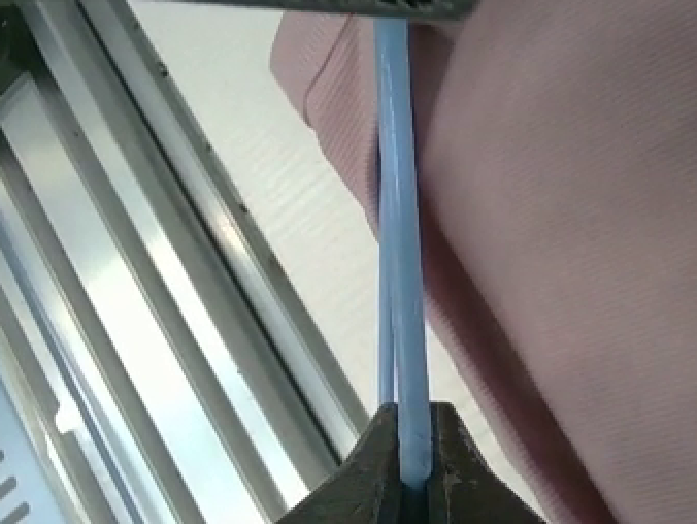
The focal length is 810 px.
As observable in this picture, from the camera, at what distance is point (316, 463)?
24.5 centimetres

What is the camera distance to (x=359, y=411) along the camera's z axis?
0.781 feet

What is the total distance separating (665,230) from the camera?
17.0 cm

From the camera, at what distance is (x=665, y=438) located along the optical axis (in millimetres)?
171

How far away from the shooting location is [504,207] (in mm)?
195

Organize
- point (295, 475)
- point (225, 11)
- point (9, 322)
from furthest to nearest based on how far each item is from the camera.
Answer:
1. point (9, 322)
2. point (225, 11)
3. point (295, 475)

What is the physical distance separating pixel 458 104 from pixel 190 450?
0.464 feet

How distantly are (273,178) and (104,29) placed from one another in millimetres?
90

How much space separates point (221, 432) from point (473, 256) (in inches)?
4.18

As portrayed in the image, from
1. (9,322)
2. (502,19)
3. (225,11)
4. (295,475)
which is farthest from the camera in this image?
(9,322)

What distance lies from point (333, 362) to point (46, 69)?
0.154 metres

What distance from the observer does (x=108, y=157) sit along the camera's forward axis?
11.29 inches

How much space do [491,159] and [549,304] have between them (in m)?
0.038

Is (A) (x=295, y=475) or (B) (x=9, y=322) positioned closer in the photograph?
(A) (x=295, y=475)

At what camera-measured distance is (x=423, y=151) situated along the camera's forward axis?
20.8 cm

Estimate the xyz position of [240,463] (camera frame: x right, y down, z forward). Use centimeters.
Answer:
(-3.4, 6.3, 25.5)

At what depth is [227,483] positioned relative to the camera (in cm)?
25.6

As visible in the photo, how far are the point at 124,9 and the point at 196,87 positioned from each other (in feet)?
0.147

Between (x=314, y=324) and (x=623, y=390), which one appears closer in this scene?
(x=623, y=390)

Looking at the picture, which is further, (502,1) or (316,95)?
(316,95)

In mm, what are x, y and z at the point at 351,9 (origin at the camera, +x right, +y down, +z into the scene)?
(0, -20, 66)

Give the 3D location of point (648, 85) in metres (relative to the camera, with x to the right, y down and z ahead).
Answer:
(0.065, -0.038, 0.172)

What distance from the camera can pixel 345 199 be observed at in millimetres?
243
